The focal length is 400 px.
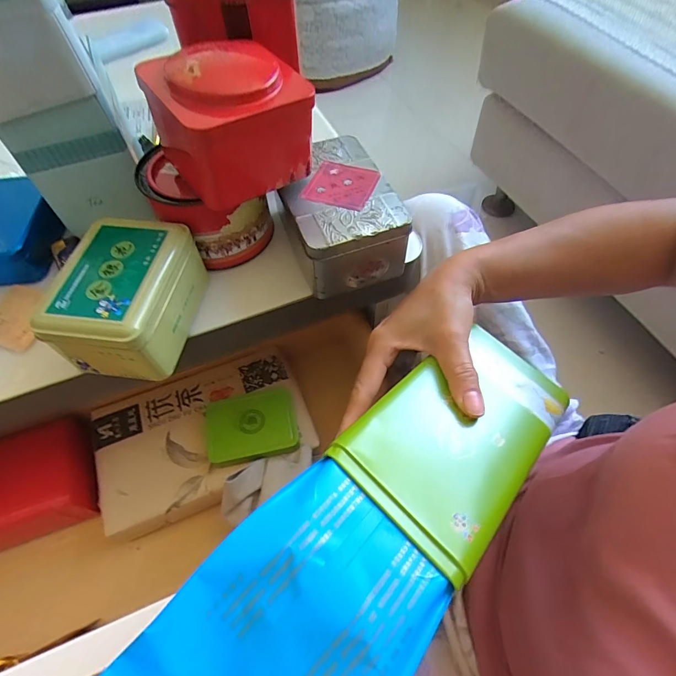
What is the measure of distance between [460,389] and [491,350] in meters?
0.065

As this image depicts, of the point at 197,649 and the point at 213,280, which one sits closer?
the point at 197,649

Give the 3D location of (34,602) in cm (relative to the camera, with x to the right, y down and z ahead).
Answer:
(-31.5, 27.4, 41.6)

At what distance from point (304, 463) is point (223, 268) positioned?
0.216 metres

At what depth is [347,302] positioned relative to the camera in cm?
36.5

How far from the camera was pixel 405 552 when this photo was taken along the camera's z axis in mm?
197

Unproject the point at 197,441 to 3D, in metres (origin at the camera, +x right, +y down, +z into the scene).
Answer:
(-0.157, 0.116, 0.448)

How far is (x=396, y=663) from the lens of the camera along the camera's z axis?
171mm

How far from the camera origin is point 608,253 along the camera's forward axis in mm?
316

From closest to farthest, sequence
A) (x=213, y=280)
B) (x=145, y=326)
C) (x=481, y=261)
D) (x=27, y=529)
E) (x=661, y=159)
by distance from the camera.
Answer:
(x=145, y=326)
(x=481, y=261)
(x=213, y=280)
(x=27, y=529)
(x=661, y=159)

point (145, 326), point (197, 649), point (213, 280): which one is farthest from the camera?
point (213, 280)

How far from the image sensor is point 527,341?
0.420 m

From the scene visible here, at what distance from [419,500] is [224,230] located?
25.0 centimetres

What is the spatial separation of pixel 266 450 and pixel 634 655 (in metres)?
0.323

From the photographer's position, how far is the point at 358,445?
22.5cm

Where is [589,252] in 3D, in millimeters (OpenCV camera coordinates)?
(198, -67, 316)

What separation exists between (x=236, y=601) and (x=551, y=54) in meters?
0.984

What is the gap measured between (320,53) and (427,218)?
1.046 meters

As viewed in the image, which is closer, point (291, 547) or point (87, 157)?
point (291, 547)

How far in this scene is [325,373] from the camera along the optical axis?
55.1 cm

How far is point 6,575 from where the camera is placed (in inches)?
16.98

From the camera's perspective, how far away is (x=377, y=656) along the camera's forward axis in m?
0.170

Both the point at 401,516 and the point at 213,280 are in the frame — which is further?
the point at 213,280
